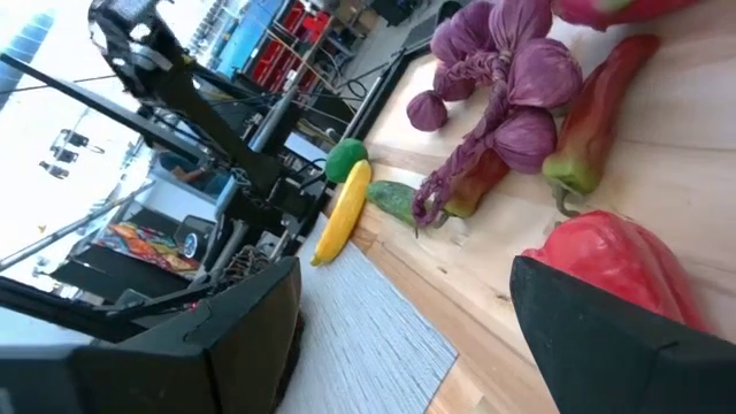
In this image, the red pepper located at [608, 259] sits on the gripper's right.
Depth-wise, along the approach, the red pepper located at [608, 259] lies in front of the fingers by 26 mm.
